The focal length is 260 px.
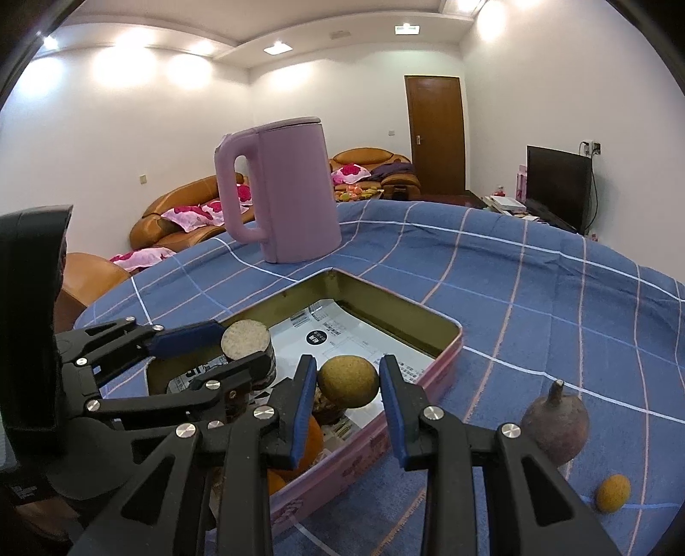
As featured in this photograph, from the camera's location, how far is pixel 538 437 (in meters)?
0.099

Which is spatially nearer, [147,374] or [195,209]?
[147,374]

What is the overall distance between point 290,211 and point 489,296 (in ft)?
0.931

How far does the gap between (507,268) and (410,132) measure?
4115 mm

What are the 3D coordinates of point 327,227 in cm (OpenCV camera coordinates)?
(-2.8, -10.3, 39.4)

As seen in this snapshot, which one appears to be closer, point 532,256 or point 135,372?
point 135,372

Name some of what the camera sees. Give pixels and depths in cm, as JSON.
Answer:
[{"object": "brown ball", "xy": [348, 381], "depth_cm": 11.1}]

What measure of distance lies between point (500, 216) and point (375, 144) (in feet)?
13.176

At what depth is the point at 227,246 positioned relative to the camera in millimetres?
431

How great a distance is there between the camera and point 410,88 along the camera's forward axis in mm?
3044

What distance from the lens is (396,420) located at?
7.7 cm

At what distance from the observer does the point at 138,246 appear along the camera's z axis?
1.821m

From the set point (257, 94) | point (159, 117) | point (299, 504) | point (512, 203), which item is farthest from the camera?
point (257, 94)

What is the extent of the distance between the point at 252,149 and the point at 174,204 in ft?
8.125

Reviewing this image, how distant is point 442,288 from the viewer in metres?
0.285

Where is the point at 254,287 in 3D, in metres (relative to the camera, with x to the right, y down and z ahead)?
(-0.119, -0.009, 0.331)

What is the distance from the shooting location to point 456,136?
3.333 m

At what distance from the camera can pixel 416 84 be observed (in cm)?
298.1
